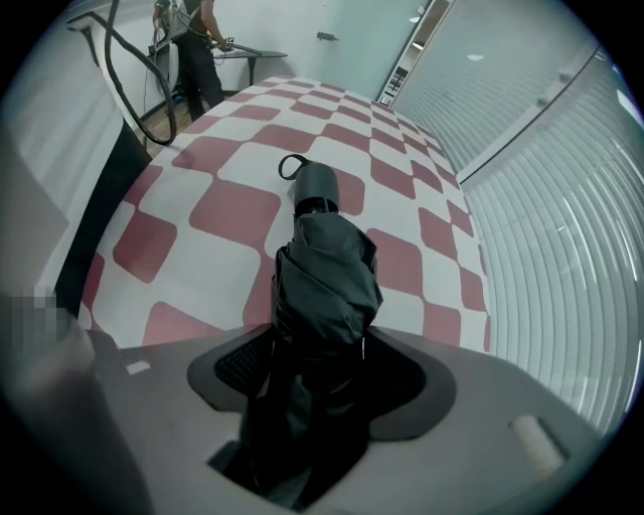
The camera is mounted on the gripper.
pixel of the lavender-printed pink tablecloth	No lavender-printed pink tablecloth visible.
more distant of the folded umbrella / the spot at [375, 155]	The spot at [375, 155].
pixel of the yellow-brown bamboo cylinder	Not in the image.
red-and-white checkered tablecloth position in the image	[200, 151]
estimated 3D distance, the spot at [387, 203] to the spot at [238, 233]	19 cm.
depth at the spot at [434, 215]	22 cm.
